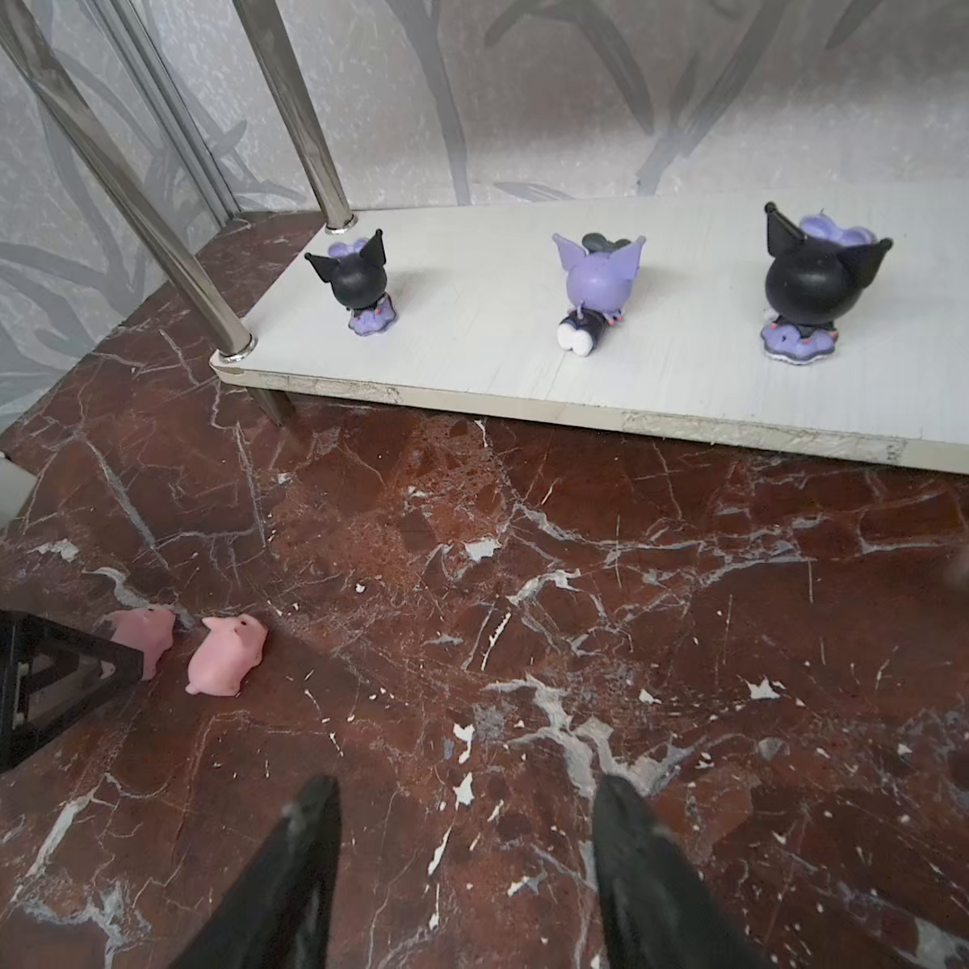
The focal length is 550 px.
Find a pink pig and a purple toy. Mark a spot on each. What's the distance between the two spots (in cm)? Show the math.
Pink pig: at (228, 654), depth ~ 30.2 cm
Purple toy: at (600, 264), depth ~ 29.1 cm
Gap across the image ~ 28.3 cm
Depth gap = 30.2 - 29.1 = 1.1 cm
Total distance = sqrt(gap across the image**2 + depth gap**2) = sqrt(28.3**2 + 1.1**2) = 28.3 cm
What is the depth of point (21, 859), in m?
0.29
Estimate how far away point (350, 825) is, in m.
0.26
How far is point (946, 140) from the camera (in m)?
0.41
